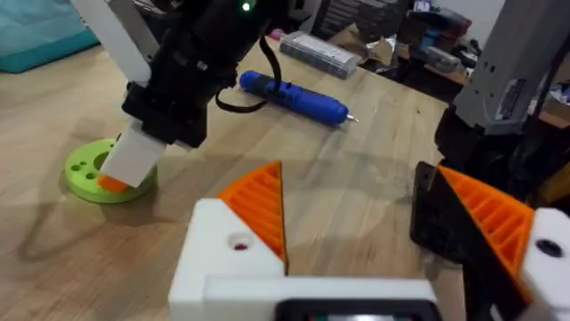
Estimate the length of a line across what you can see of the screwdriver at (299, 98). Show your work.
True size ≈ 4.2 cm
Edges: (295, 111), (303, 88)
Apparent size = √((303 - 295)² + (111 - 88)²) = 24 px
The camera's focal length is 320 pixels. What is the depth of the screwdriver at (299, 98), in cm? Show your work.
Depth = focal length · true size / apparent size = 320 · 4.2 / 24 = 56.0 cm
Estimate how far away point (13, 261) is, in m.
0.263
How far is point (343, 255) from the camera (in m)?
0.362
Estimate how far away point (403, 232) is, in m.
0.420
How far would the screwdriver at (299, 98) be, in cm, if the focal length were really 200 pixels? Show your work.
Depth = focal length · true size / apparent size = 200 · 4.2 / 24 = 35.0 cm
